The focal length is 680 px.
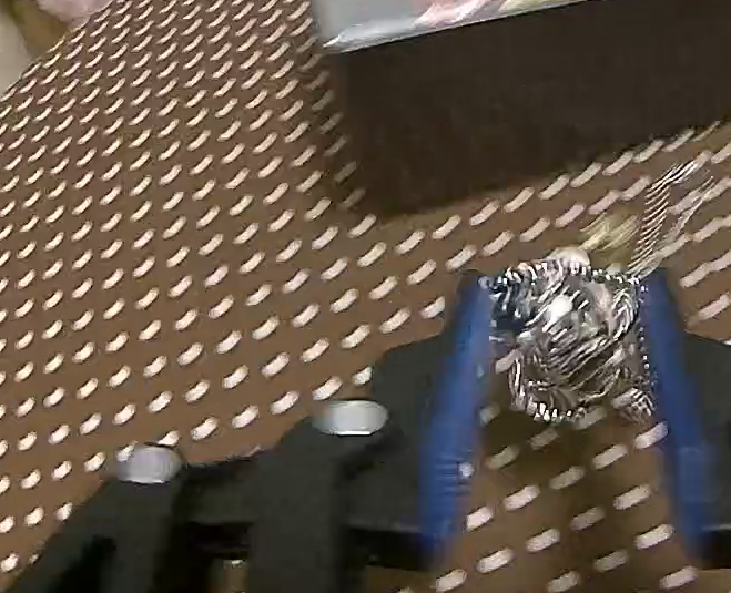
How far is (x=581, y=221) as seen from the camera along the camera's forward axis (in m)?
0.196

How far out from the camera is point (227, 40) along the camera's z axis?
270 millimetres

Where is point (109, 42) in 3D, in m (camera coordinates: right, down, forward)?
(-0.122, -0.104, 0.282)

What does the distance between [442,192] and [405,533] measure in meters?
0.142

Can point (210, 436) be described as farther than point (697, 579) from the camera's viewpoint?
Yes

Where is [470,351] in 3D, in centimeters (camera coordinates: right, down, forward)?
(1.5, 0.8, 10.2)

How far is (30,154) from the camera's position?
0.252 meters

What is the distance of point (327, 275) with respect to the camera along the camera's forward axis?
0.203 metres

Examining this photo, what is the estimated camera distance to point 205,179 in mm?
229

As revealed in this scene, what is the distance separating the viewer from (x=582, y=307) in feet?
0.440

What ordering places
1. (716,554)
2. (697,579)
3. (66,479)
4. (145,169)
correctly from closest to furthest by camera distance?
(716,554) < (697,579) < (66,479) < (145,169)

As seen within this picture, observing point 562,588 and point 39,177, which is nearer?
point 562,588

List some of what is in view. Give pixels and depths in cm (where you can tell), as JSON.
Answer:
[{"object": "bunched silver chain necklace", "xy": [567, 349]}, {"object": "dark metal box", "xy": [550, 11], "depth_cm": 15.2}]

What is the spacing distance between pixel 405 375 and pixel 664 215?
0.429ft

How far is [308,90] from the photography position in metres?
0.245

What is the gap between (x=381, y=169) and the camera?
7.42 inches

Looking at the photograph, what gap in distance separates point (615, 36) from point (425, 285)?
0.284 feet

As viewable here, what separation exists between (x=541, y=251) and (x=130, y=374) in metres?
0.126
